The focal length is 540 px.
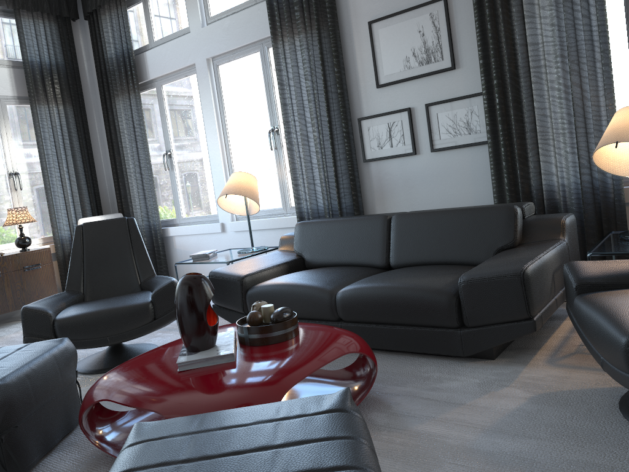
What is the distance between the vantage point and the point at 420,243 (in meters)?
3.03

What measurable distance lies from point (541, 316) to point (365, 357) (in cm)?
73

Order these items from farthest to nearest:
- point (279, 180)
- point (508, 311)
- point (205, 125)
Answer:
point (205, 125), point (279, 180), point (508, 311)

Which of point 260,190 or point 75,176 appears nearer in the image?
point 260,190

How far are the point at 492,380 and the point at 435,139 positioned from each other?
6.24 ft

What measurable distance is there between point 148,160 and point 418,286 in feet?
12.2

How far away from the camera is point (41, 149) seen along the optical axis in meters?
5.30

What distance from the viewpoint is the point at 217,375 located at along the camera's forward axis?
179 cm

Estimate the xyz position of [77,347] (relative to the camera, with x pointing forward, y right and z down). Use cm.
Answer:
(288, -125, 70)

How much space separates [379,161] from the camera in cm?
394

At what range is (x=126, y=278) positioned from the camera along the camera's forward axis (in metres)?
3.45

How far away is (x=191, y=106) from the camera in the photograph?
5159 millimetres

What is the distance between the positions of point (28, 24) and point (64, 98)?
2.47 feet

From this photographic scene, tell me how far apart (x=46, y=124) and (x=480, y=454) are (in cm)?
512

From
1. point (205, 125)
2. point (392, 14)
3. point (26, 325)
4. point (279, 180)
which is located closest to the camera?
point (26, 325)

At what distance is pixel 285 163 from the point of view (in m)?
4.53

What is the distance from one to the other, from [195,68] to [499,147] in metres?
2.94

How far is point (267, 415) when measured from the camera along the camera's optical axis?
1.26 meters

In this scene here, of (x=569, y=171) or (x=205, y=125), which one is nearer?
(x=569, y=171)

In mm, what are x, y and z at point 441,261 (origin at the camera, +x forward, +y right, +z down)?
(2936, 684, 255)

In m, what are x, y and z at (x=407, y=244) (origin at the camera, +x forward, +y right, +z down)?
(3.08, 0.53, 0.17)

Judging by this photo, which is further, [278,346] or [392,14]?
[392,14]

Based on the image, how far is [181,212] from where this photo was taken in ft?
17.8
